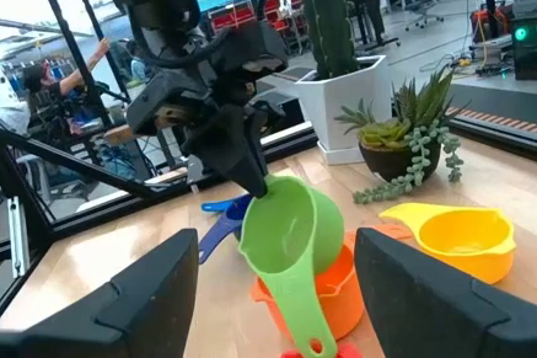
> How much left-right adjustment before the fingers are lined up with the orange cup? In centimetres, please. Use a full sentence.
The side-to-side move that centers the gripper on the orange cup is 5.8 cm to the right.
> Along the line the hand is pointing, how far ahead of the fingertips does the orange cup lie? In centimetres, please. Use a full sentence.
Counting only the direction the gripper points, the orange cup is ahead of the jaw tips by 15.4 cm.
> Which way in the onboard image, up or down, gets the tool pointing at the orange cup? Use a full sentence.
For pointing at the orange cup, the required shift in the wrist image is down.
